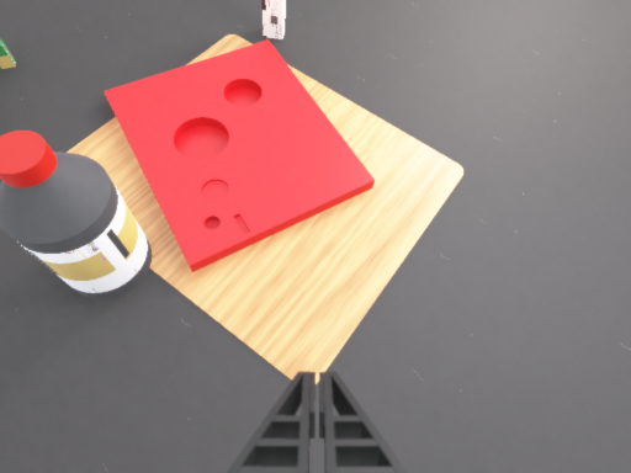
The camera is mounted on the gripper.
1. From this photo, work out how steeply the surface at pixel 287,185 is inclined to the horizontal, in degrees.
0
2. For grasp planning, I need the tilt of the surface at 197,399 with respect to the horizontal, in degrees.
0
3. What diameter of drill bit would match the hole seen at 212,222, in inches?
0.5
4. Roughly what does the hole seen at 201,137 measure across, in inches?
2.1
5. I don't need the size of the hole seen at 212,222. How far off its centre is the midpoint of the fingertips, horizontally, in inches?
7.0
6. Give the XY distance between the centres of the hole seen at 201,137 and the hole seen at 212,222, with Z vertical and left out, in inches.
3.8
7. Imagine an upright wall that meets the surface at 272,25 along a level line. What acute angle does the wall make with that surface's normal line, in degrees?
90
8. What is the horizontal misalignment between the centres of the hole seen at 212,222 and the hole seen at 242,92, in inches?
6.2
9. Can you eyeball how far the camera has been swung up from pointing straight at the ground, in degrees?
28
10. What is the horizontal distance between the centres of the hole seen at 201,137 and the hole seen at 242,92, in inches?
2.8
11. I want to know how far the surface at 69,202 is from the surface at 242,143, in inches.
7.4
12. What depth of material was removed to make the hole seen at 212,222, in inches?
0.3
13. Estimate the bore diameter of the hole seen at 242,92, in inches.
1.6
